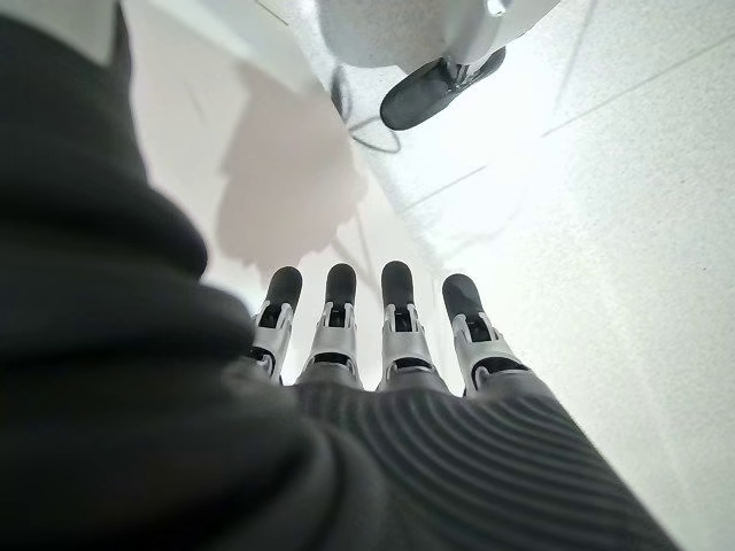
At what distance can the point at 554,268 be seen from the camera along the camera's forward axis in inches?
21.87

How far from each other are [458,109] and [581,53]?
0.164m

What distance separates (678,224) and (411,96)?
434mm

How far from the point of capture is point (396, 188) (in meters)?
0.560

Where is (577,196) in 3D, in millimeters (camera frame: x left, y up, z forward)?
(-357, 125, 512)

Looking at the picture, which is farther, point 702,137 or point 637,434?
point 637,434

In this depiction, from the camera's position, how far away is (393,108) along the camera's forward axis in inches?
19.74

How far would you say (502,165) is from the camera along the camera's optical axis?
0.518 m

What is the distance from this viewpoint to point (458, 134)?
514mm

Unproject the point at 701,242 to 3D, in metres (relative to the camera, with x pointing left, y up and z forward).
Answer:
(-0.539, 0.055, 0.499)

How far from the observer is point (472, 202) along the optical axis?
0.544 meters

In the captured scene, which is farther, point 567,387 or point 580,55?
point 567,387

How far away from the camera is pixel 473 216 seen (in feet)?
1.811

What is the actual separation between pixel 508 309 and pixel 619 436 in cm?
34.2

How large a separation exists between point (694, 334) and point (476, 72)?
1.796 ft

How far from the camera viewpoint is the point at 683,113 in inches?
17.60

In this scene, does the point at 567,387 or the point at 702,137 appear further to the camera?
the point at 567,387

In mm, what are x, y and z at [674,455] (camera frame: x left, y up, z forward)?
(-636, -332, 632)

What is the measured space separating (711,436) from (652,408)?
13.1 cm

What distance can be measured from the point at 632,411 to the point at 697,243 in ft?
1.037

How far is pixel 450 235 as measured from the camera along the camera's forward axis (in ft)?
1.869
